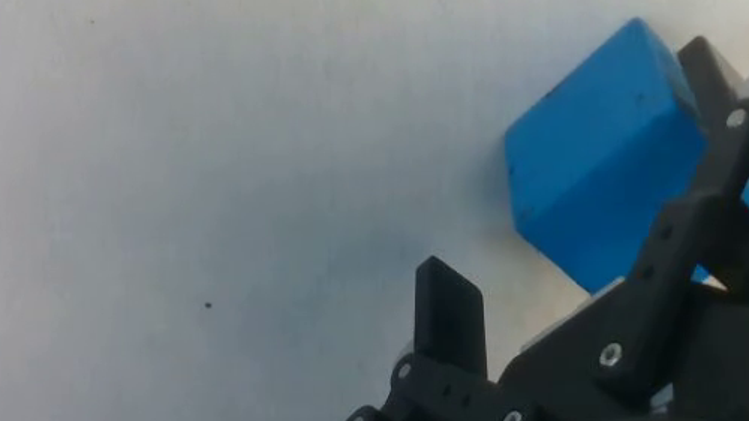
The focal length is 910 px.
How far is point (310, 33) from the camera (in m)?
0.249
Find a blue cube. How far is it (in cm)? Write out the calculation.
Location: (599, 149)
Opposite edges: (524, 237), (690, 90)
Size in the image = √((690 - 524)² + (237 - 90)²) = 222 px
True size ≈ 5.3 cm
Distance = focal length × true size / size in the image = 910 × 5.3 / 222 = 21.7 cm
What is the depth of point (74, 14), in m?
0.245
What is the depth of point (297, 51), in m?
0.252
